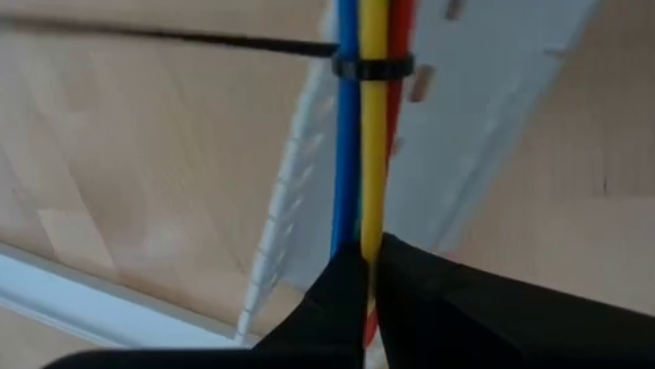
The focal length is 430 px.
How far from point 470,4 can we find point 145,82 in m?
0.127

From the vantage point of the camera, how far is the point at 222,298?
8.67 inches

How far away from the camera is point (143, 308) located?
0.246m

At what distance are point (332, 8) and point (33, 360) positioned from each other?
0.356 meters

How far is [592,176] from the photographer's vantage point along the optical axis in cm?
13.4

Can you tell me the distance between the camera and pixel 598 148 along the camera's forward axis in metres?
0.130

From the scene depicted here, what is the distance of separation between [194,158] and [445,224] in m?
0.107

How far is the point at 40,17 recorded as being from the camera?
0.178m

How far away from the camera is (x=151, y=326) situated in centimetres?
25.1

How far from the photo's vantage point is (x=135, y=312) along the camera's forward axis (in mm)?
249

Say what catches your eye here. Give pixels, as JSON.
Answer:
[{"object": "cables", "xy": [365, 118]}]

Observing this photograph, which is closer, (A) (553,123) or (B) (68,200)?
(A) (553,123)

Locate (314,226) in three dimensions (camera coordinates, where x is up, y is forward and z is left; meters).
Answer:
(-0.017, 0.177, 0.005)

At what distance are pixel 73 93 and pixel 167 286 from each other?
0.352 feet

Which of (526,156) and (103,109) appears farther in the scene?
(103,109)

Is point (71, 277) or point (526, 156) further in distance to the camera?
point (71, 277)

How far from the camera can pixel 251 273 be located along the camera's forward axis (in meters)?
0.204

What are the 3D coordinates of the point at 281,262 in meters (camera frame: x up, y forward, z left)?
(-0.035, 0.193, 0.020)
